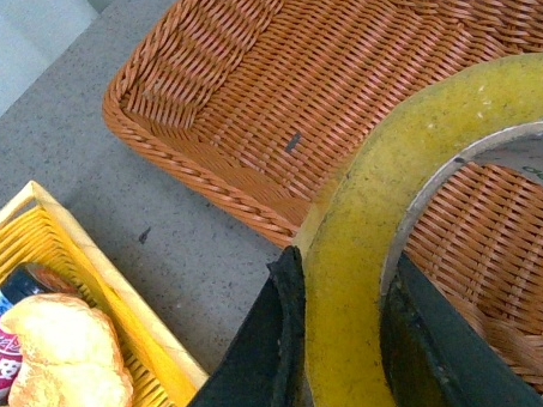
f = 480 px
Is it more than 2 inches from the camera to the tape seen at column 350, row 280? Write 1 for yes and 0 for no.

1

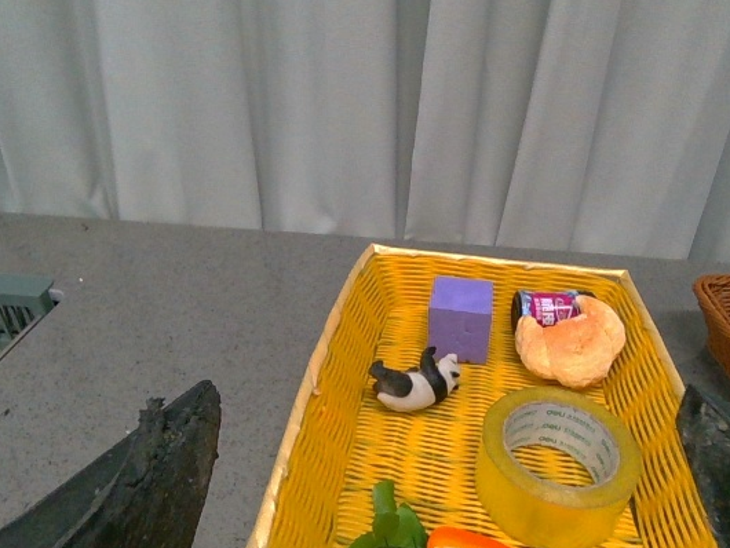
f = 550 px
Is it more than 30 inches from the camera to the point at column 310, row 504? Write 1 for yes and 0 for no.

0

